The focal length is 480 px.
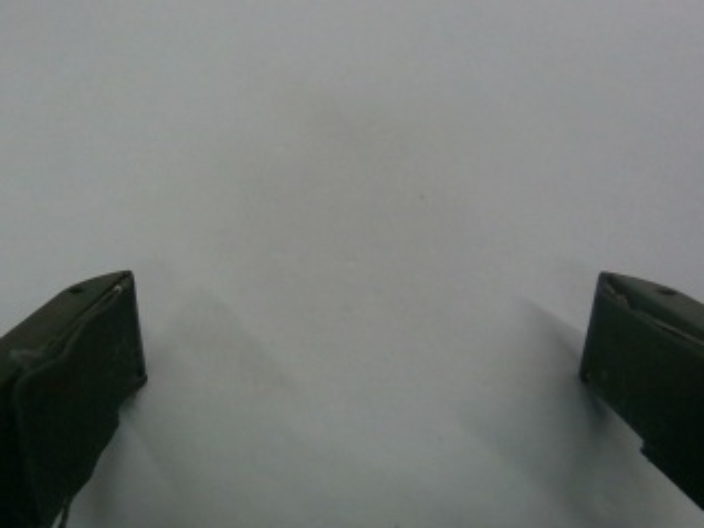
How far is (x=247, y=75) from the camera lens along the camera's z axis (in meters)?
0.14

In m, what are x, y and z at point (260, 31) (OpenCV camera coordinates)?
(-0.028, -0.071, 0.145)

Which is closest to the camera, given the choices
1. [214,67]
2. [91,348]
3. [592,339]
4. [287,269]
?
[91,348]

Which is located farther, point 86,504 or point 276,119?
point 276,119

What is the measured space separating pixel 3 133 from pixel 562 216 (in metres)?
0.15

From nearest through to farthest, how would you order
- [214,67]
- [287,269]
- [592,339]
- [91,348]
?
[91,348] < [592,339] < [287,269] < [214,67]

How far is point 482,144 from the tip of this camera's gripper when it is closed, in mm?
53

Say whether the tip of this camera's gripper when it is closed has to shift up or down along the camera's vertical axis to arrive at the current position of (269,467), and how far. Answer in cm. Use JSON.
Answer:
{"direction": "down", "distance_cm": 3.3}

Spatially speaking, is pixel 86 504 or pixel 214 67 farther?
pixel 214 67

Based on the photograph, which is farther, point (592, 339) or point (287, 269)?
point (287, 269)

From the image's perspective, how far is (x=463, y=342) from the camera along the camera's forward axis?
10.4 centimetres

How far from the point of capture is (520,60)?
5.71 inches

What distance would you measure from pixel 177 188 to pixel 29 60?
2.68 inches

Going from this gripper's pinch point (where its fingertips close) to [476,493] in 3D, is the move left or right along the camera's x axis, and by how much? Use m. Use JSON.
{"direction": "right", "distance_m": 0.022}

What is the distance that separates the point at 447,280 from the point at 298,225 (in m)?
0.04

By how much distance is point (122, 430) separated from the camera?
9.1 cm

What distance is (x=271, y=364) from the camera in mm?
99

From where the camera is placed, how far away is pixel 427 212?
4.67 inches

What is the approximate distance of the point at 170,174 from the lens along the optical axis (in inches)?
4.68

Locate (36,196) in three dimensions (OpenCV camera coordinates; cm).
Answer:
(-7.9, -1.7, 11.4)

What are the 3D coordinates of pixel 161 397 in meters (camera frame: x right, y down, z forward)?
(-0.039, 0.027, 0.095)

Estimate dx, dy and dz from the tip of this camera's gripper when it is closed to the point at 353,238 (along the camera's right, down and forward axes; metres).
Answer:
(-0.001, -0.012, 0.001)

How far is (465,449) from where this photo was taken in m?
0.10

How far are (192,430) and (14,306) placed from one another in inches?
1.96

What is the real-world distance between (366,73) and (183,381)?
0.322ft

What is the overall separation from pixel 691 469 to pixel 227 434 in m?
0.07

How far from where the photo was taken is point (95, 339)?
67mm
